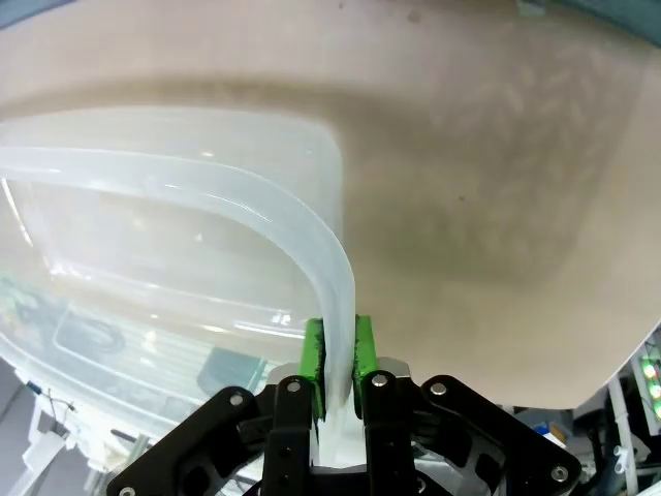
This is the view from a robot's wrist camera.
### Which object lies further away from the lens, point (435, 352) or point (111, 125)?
point (435, 352)

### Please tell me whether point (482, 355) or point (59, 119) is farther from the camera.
point (482, 355)

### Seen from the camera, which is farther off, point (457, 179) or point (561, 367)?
point (561, 367)

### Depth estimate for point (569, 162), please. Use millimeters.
148 mm

